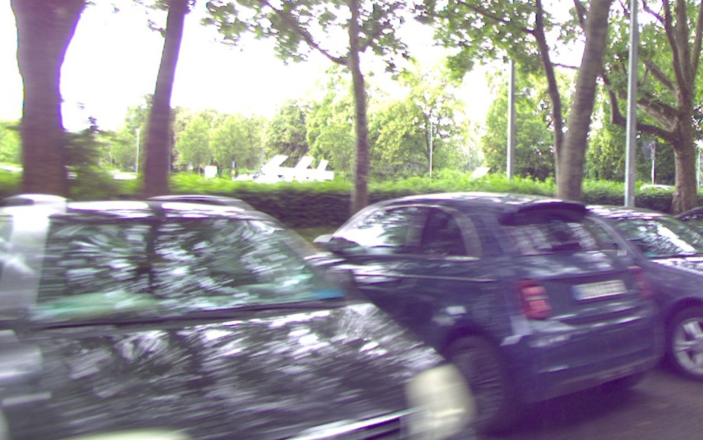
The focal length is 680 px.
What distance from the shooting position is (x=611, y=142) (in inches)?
1797

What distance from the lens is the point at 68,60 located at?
13.6 metres

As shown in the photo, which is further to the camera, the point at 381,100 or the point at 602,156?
the point at 381,100

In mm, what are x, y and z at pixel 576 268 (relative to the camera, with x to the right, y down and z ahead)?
(1473, 308, 4320)

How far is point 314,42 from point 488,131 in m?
38.9

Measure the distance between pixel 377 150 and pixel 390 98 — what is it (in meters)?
6.58

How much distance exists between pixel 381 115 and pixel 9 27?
6460 centimetres

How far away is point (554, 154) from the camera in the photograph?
56.7m

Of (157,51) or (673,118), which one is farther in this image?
(673,118)

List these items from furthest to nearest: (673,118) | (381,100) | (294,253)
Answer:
(381,100) > (673,118) > (294,253)

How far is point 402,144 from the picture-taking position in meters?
71.9

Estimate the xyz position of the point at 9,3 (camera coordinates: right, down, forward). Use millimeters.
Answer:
(-5665, -3528, 12479)

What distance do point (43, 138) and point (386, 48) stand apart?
11839 millimetres

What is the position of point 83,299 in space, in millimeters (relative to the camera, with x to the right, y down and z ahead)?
(-1779, 514, 5034)

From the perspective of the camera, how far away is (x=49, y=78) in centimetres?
1279

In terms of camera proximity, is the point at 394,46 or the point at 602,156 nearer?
the point at 394,46

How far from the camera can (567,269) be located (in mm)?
4289

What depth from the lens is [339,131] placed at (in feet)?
241

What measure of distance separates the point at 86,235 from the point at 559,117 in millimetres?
54875

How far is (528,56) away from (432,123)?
155ft

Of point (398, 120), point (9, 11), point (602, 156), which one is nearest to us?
point (9, 11)

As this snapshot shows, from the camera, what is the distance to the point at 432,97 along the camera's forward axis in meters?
69.6

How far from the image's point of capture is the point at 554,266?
434 centimetres
